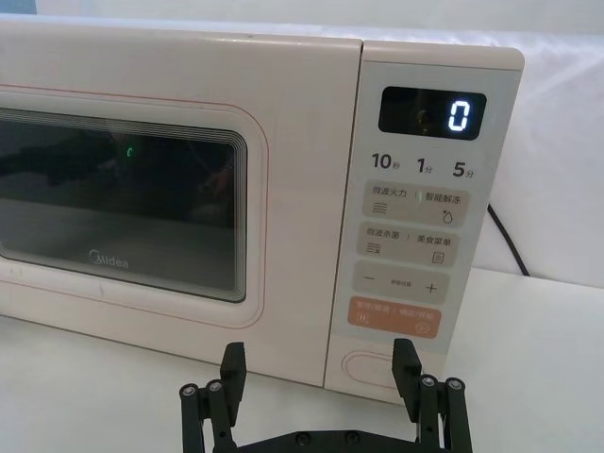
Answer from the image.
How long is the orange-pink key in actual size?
2.3 inches
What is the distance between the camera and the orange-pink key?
9.6 inches
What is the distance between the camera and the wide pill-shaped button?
10.3 inches
